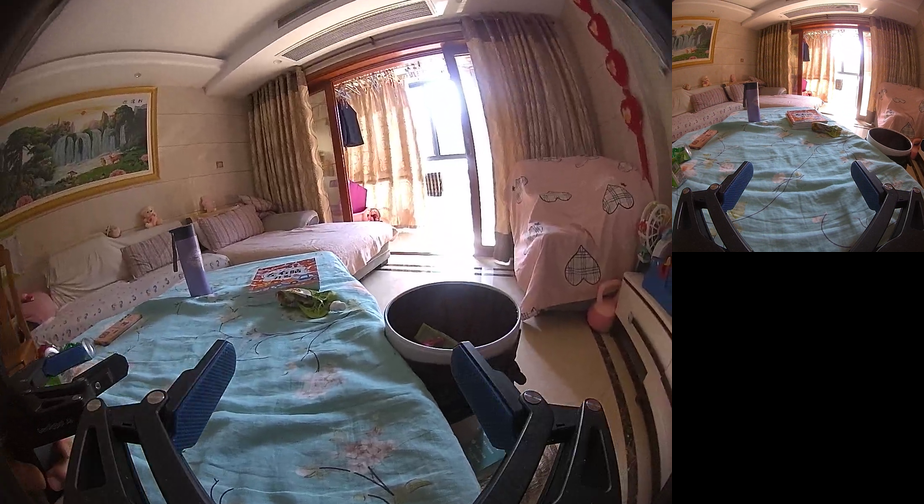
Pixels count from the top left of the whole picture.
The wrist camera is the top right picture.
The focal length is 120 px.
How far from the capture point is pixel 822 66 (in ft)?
11.246

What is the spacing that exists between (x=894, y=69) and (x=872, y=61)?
1.496ft

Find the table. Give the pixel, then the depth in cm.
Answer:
(798, 155), 32.8 cm

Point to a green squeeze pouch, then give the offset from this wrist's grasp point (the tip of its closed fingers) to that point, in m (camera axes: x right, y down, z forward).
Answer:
(827, 129), offset (0.110, -0.024, 0.326)

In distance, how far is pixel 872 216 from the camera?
0.131m

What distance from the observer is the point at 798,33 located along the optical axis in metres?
2.195

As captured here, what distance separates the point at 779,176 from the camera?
0.247m

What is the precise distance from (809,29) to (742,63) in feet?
5.874

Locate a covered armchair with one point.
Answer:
(905,110)

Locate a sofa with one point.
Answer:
[690, 112]

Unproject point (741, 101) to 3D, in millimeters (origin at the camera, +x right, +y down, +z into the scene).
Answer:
(-993, -426, 1900)

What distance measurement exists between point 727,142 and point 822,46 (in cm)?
396.1

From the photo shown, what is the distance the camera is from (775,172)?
258mm

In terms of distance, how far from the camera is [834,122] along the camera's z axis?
22.43 inches

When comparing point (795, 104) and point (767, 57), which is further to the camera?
point (767, 57)

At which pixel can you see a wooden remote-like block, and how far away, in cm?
[703, 139], 37.1 cm

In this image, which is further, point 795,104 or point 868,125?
point 868,125

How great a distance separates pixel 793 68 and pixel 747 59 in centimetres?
121.9

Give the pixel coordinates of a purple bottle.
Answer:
(753, 102)

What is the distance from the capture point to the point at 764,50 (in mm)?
2526

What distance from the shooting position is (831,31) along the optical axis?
2258 millimetres

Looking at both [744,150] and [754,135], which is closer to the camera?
[744,150]

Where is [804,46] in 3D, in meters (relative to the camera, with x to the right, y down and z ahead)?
(0.180, -2.402, 3.012)
